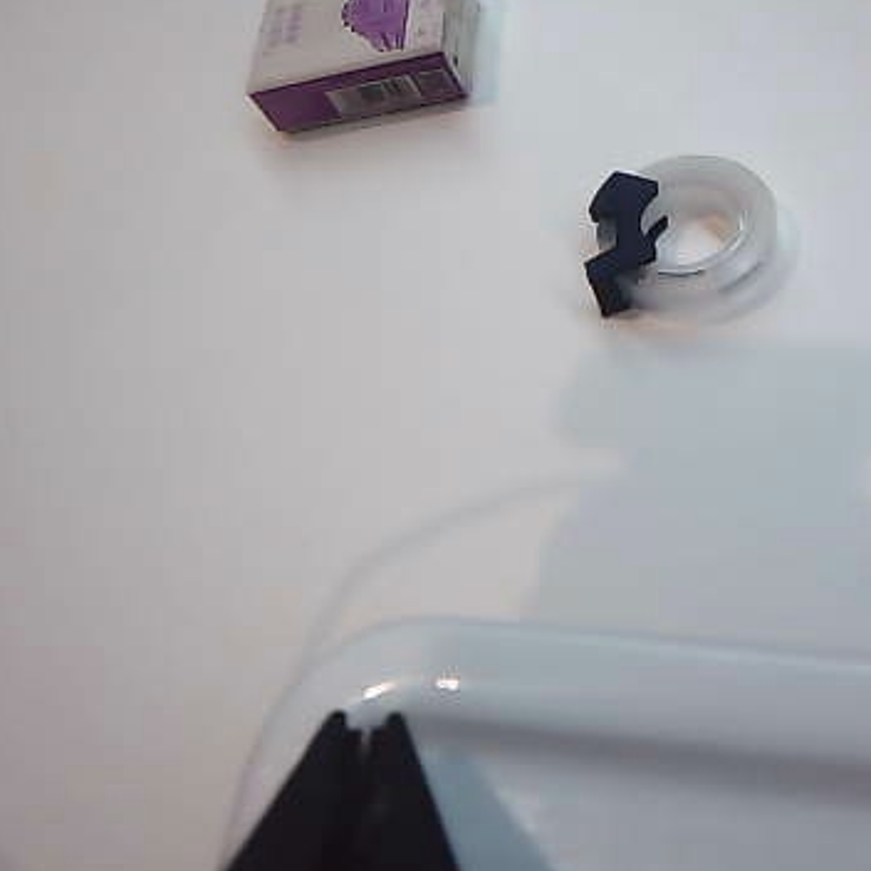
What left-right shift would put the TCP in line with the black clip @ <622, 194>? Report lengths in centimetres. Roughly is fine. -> From here, 5 centimetres right.
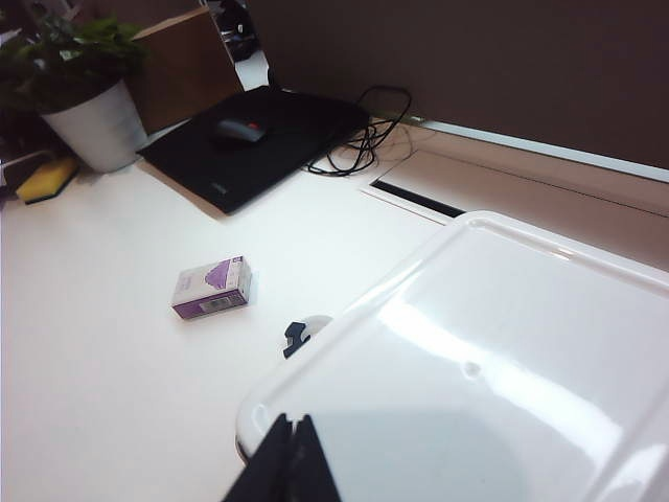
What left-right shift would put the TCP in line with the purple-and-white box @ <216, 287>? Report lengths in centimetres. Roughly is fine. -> From here, 13 centimetres left.
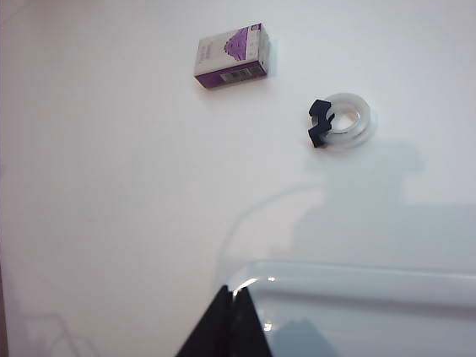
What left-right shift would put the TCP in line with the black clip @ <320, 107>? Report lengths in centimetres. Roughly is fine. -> From here, 5 centimetres right.
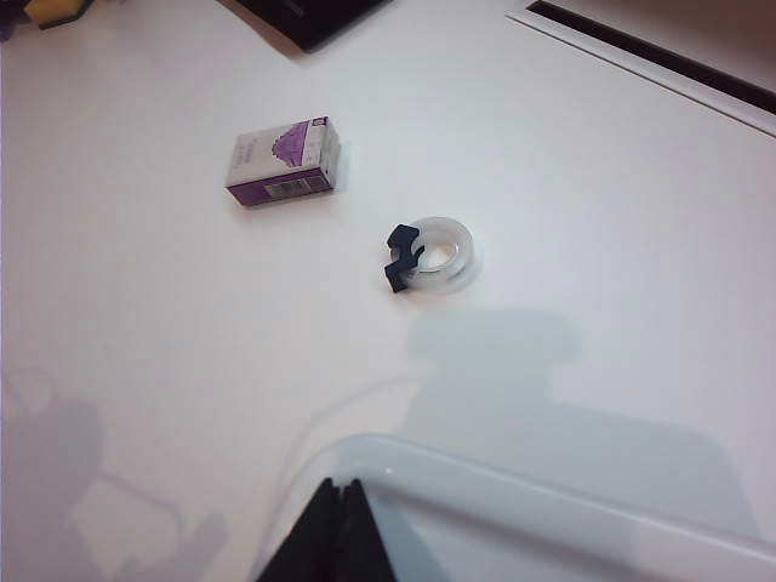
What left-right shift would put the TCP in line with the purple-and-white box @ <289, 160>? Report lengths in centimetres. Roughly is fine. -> From here, 7 centimetres left.
